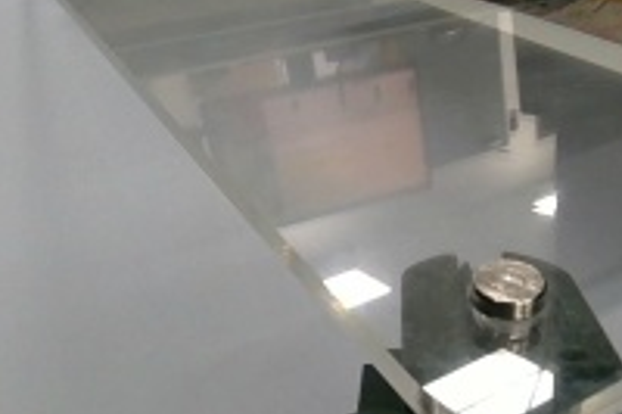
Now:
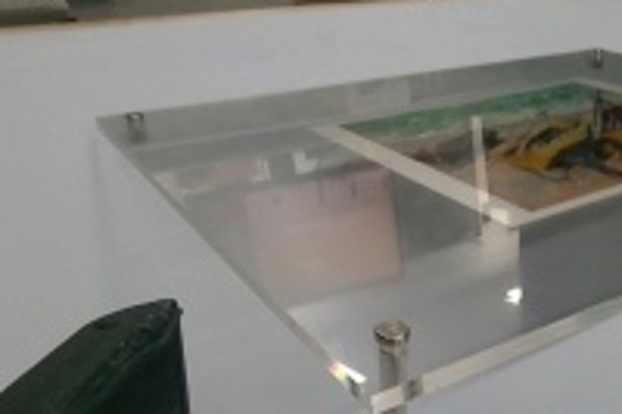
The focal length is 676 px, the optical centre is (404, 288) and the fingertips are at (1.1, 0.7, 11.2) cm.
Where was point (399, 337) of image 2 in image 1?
[526, 300]
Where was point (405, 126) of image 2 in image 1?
out of view
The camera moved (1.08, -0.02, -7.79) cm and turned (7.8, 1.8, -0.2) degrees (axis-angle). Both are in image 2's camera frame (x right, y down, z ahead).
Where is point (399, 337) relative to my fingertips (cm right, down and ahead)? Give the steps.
Same point in image 1: (526, 300)
Lens distortion: small
Corrected for the turn = (526, 300) rotated by (-7.8, -1.8, 0.2) degrees = (505, 393)
Shift in x = 505 - 399 = 106 px
Pixels from centre = 505 - 404 = 101 px
Depth = (focal length * move right - pixels from centre * move ahead) / shift = (676 * 1.08 - 101 * (-7.79)) / 106 = (730.08 - (-786.79)) / 106 = 1516.87 / 106 = 14.3 cm
Right of the camera = (x - centre x) * depth / focal length = (399 - 404) * 14.3 / 676 = -0.1 cm
Down from the camera = (y - centre y) * depth / focal length = (337 - 288) * 14.3 / 676 = 1.0 cm
From the fingertips = (right, down, depth) - fingertips = (-0.1, 1.0, 14.3) - (1.1, 0.7, 11.2) = (-1.2, 0.3, 3.1) cm
Is that point where the fingertips would close? no
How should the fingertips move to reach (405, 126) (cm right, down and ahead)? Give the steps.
Same point in image 1: out of view, so can't triangulate
Depth by eye ≈ 29.9 cm
Right of the camera = (x - centre x) * depth / focal length = (405 - 404) * 29.9 / 676 = 0.0 cm
Down from the camera = (y - centre y) * depth / focal length = (126 - 288) * 29.9 / 676 = -7.2 cm
From the fingertips = (right, down, depth) - fingertips = (0.0, -7.2, 29.9) - (1.1, 0.7, 11.2) = (-1.1, -7.9, 18.7) cm
Is that point where the fingertips would close? no
